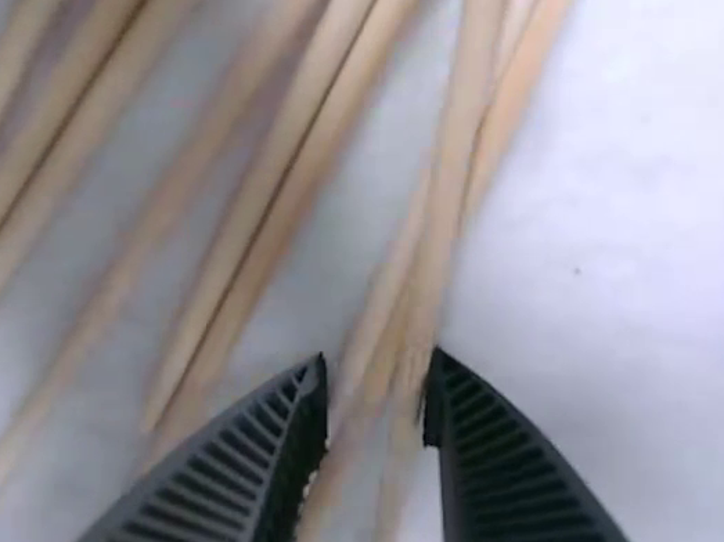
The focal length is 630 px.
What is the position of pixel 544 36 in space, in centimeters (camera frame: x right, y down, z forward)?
(2.9, -3.7, 10.0)

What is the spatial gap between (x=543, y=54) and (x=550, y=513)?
69 mm

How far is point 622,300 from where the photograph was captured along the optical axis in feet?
0.397

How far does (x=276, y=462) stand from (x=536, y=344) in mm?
56

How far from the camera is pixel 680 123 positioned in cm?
10.6

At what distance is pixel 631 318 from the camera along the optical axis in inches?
4.83

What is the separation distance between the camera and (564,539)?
86 millimetres

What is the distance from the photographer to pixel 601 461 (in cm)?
13.8

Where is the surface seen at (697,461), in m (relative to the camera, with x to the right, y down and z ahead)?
(0.072, 0.041, 0.138)

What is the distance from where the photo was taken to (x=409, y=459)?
0.136 m

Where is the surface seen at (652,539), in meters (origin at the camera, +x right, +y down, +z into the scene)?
(0.067, 0.062, 0.148)

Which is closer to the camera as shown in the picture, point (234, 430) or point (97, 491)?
point (234, 430)

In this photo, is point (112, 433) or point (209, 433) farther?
point (112, 433)

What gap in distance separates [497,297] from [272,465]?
5.2 cm

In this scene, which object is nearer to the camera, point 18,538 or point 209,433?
point 209,433

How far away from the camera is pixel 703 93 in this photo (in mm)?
104

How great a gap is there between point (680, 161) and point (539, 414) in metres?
0.056

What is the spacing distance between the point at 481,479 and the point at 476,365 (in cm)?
3.2

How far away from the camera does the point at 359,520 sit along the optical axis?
0.146 m

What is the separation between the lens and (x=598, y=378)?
5.06 inches
